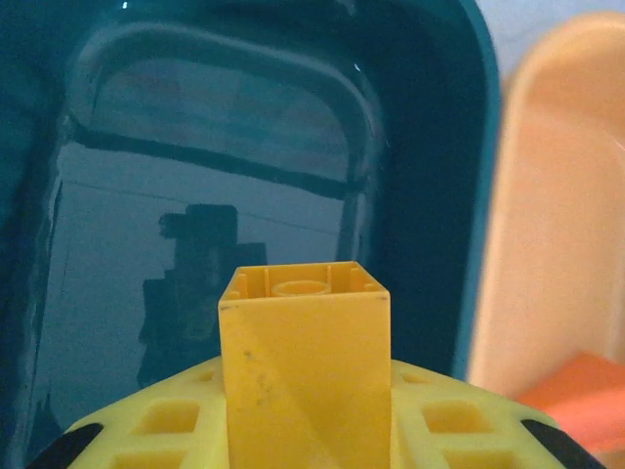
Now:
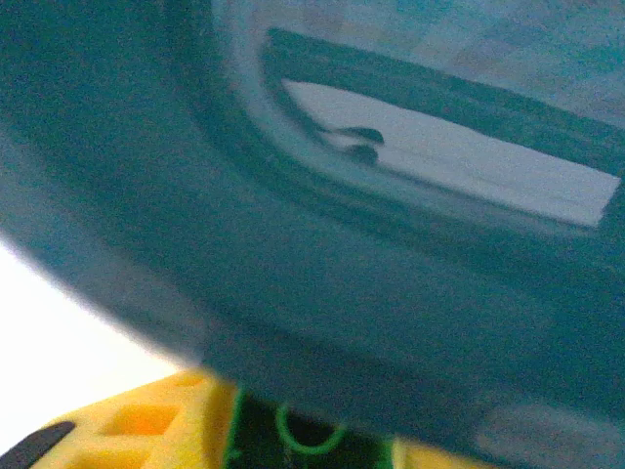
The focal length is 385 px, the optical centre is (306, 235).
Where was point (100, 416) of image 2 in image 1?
on the gripper
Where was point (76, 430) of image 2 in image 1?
on the gripper
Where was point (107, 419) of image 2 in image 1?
on the gripper
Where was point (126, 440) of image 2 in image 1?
on the gripper
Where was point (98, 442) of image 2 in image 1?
on the gripper
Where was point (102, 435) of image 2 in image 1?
on the gripper
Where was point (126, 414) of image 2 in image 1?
on the gripper
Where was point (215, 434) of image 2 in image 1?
on the gripper
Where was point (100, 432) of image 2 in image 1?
on the gripper
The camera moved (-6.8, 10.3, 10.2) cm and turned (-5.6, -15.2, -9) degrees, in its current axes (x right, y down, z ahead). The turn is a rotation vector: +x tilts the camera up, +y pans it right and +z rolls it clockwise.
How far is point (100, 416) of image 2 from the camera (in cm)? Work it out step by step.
In image 1: it moves with the camera, so can't triangulate
Depth ~ 6.5 cm
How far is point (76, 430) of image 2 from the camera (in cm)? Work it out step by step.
In image 1: it moves with the camera, so can't triangulate
Depth ~ 6.0 cm
